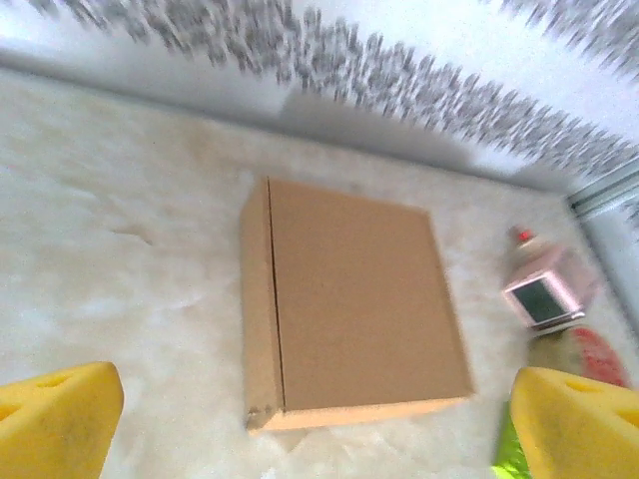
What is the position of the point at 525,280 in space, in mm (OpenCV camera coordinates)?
(217, 39, 397)

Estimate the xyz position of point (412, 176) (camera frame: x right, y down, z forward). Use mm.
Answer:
(111, -74, 437)

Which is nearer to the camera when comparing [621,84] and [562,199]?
[621,84]

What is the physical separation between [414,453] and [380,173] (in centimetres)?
26.2

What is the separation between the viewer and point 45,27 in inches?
10.81

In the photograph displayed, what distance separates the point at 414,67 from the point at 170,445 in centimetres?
35.5

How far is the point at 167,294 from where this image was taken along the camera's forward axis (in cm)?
25.5

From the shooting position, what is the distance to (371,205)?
1.004 ft

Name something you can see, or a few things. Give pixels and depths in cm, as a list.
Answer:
- paper box (359, 304): 25.7 cm

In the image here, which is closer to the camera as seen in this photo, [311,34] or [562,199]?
[311,34]

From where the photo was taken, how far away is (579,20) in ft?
1.119

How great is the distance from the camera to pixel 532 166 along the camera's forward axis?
0.539 meters

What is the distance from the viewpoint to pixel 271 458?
24.0 cm

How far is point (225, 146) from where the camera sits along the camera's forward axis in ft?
1.096

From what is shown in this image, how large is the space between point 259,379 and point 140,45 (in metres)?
0.262

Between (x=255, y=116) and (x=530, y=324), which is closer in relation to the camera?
(x=255, y=116)

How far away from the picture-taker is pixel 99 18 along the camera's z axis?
0.904ft

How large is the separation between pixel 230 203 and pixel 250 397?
0.147 metres
